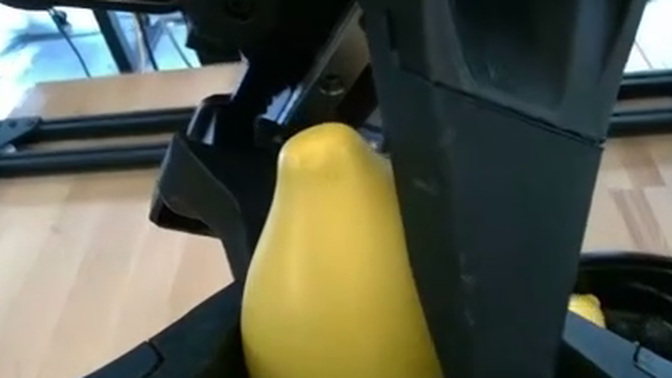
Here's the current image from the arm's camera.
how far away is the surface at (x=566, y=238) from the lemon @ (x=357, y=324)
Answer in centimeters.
About 3.0 cm.

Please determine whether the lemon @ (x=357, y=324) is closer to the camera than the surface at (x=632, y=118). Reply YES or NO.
YES

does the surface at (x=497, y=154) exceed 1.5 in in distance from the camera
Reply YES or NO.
YES

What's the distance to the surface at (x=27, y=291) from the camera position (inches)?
Approximately 18.8 in.

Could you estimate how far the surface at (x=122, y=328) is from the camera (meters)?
I'd estimate 0.439 m.

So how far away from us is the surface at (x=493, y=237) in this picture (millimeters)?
Looks like 66 mm.

